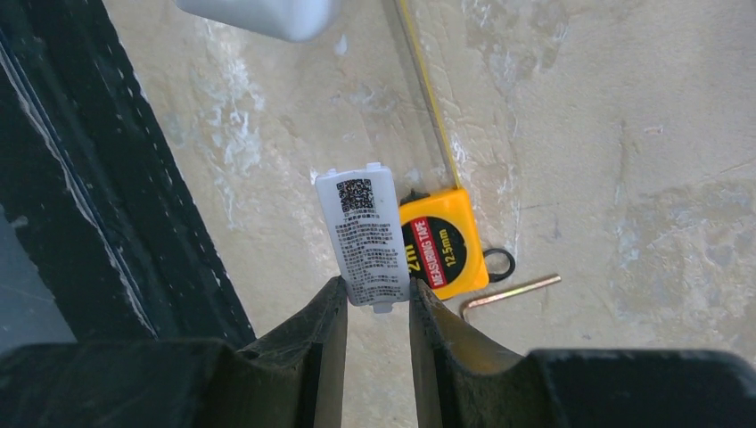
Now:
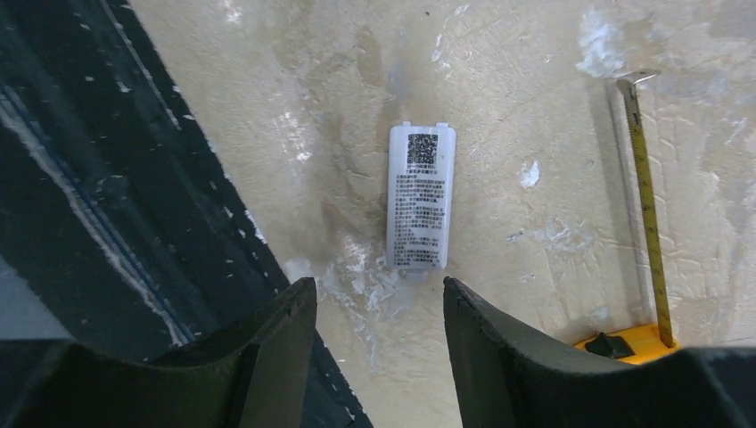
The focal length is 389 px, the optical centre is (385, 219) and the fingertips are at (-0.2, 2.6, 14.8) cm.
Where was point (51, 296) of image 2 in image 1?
out of view
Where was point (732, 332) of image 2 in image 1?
[524, 198]
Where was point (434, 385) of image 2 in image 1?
[283, 244]
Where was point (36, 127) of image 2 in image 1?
out of view
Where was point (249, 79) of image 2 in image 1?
out of view
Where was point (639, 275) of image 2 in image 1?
[438, 139]
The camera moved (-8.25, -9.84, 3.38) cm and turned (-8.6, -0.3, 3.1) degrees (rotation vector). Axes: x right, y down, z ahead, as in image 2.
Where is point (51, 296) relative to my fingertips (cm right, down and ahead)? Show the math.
In image 1: out of view, so can't triangulate
Depth by eye ≈ 17.3 cm
Right of the camera ≈ -15.1 cm
Down from the camera ≈ 3.5 cm
Offset = (right, down, depth) − fingertips = (-15.1, 3.5, 17.3) − (-0.2, 2.6, 14.8) = (-14.9, 0.9, 2.5) cm
Would the fingertips close on that exact spot? no
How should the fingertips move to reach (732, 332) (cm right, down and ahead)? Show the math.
In image 1: (524, 198)
Lens distortion: small
Without the rotation = (524, 198) rotated by (8.6, 0.3, -3.1) degrees = (526, 131)
Parallax in x = 526 − 732 = -206 px
Pixels from centre = 526 − 385 = 141 px
Depth = (focal length × move right − pixels from centre × move ahead) ÷ parallax = (389 × (-8.25) − 141 × 3.38) ÷ (-206) = (-3209.25 − 476.58) ÷ (-206) = -3685.83 ÷ (-206) = 17.9 cm
Right of the camera ≈ 16.2 cm
Down from the camera ≈ 5.3 cm
Offset = (right, down, depth) − fingertips = (16.2, 5.3, 17.9) − (-0.2, 2.6, 14.8) = (16.4, 2.7, 3.1) cm
Would the fingertips close on that exact spot? no
